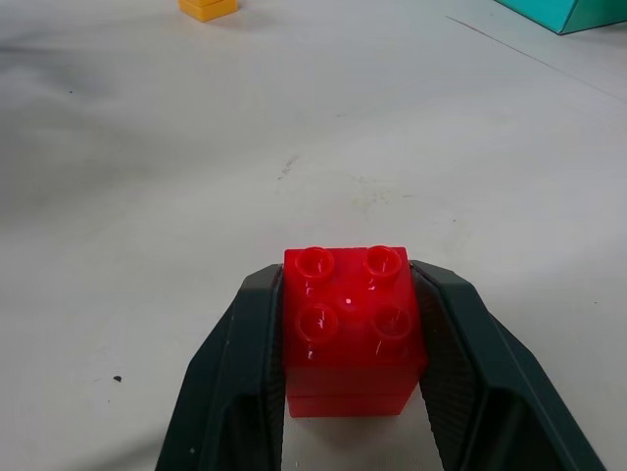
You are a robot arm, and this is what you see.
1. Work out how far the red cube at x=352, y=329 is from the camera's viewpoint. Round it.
Roughly 8 cm.
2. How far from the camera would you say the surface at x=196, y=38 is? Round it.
Roughly 25 cm.
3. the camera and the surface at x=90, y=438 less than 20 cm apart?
Yes.
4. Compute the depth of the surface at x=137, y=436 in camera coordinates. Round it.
Roughly 10 cm.
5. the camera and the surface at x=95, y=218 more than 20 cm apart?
No.
